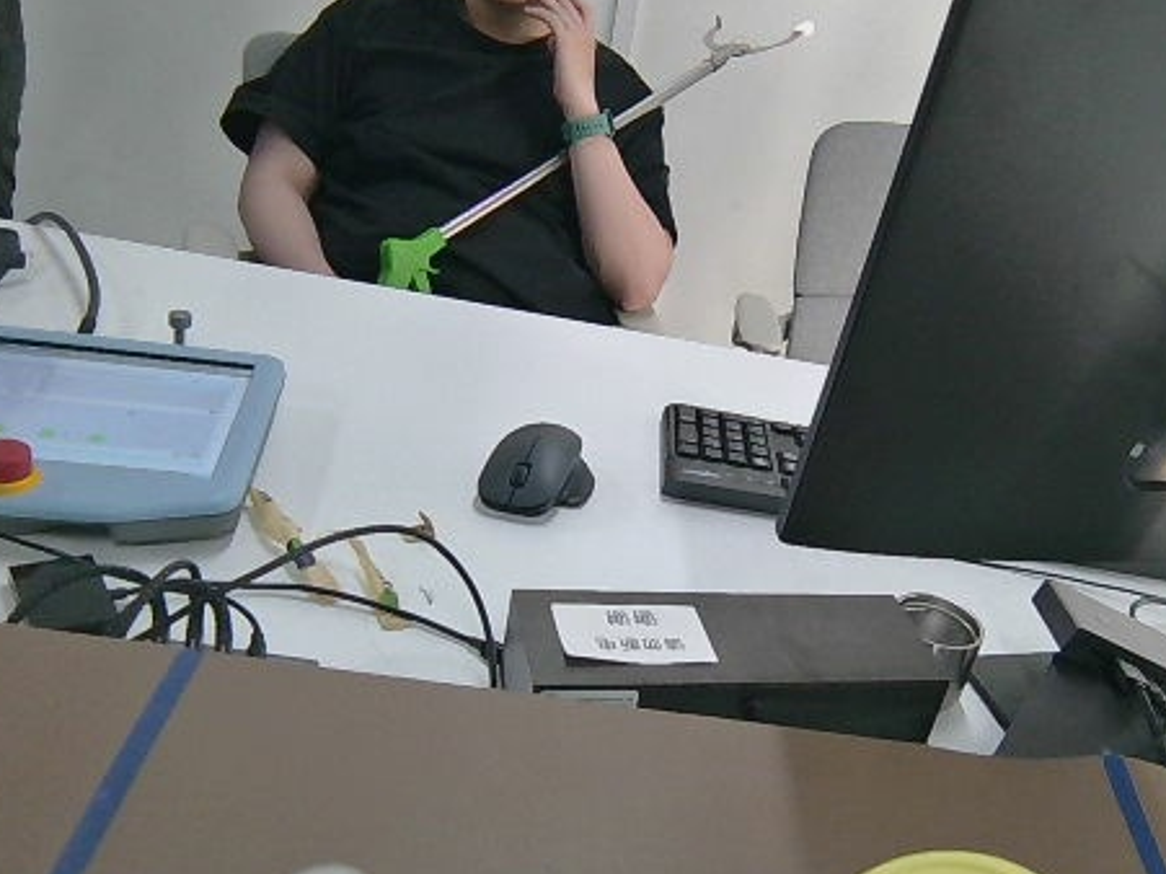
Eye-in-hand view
Judging from the image, how far is the mouse located at column 536, row 474 from the keyboard located at column 720, row 456 (centimeters)? Answer in a sentence. Answer: distance from the mouse located at column 536, row 474 to the keyboard located at column 720, row 456 is roughly 16.2cm
Find the true width of the mouse. Give it in centimeters. Answer in a sentence. Answer: Edge to edge, the mouse spans 7.3cm.
Camera distance of the keyboard (centimeters)? Answer in a sentence. Answer: The distance between the lens and the keyboard is 91.8cm.
